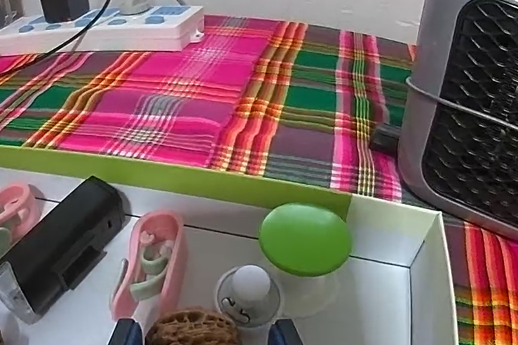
[request] In the wrist camera image, does the grey heater need to be moved right or left to be at the small white knob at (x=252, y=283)?
[reply] left
[request] I'm curious, is the small white knob wider than 3 centimeters? Yes or no?
[reply] no
[request] On the screen, to get to the small white knob, which vertical direction does the grey heater need to take?
[reply] down
